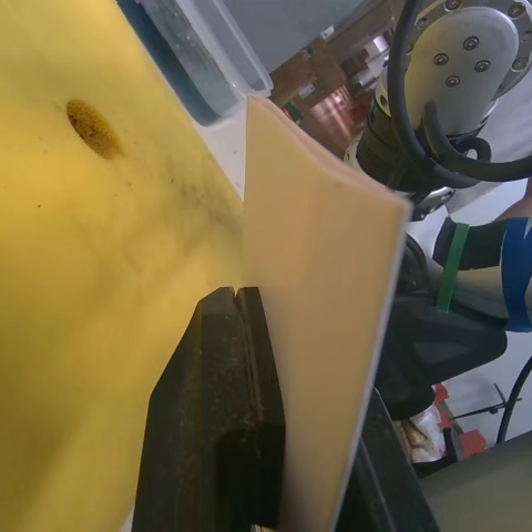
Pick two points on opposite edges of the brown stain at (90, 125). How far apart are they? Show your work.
Physical size ≈ 3.9 cm
Edge pixels: (69, 101), (117, 156)
Apparent size = √((117 − 69)² + (156 − 101)²) = 73 px
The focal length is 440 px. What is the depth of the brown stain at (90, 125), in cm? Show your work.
Depth = focal length × physical size ÷ apparent size = 440 × 3.9 ÷ 73 = 23.5 cm
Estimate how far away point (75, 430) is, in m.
0.156
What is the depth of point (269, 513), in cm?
6.4
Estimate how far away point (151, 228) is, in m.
0.252
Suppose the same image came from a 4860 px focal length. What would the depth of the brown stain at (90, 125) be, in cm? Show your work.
Depth = focal length × physical size ÷ apparent size = 4860 × 3.9 ÷ 73 = 259.6 cm
